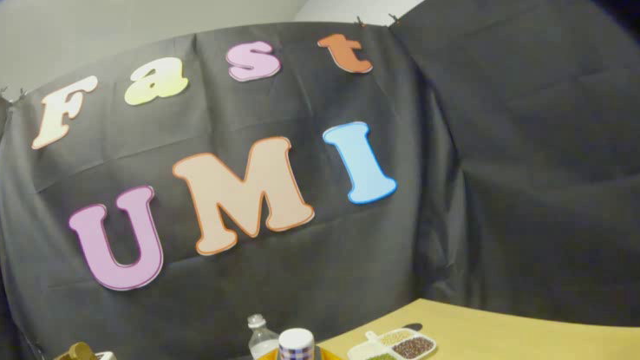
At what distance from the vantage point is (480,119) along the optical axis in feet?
3.042

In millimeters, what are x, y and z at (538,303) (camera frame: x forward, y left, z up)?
(682, -787, -424)

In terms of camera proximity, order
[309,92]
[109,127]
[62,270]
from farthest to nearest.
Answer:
[309,92]
[109,127]
[62,270]

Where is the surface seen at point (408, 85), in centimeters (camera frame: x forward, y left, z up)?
(108.2, -36.2, 46.4)

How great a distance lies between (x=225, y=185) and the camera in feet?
2.578

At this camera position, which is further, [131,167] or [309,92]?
[309,92]

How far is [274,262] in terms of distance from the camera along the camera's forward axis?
76.3 centimetres

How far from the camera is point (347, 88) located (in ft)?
3.385

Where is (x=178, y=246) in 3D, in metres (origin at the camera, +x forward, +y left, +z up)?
(0.695, 0.393, -0.196)

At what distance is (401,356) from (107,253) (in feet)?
2.649

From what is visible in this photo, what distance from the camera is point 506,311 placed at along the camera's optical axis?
807mm

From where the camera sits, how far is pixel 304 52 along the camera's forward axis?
1.035 metres

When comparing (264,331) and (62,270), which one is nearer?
(264,331)

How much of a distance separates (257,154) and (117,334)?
0.764 m

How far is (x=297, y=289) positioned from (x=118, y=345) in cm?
60.7

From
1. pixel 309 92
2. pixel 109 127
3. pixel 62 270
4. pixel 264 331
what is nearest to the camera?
pixel 264 331

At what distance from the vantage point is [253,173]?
823mm

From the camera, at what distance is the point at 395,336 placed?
51.1 centimetres

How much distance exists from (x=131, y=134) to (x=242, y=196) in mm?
435

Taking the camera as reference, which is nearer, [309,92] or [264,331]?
[264,331]

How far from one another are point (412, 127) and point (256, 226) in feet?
2.269

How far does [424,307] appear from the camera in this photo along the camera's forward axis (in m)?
0.666

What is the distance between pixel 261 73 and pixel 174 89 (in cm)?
30.4
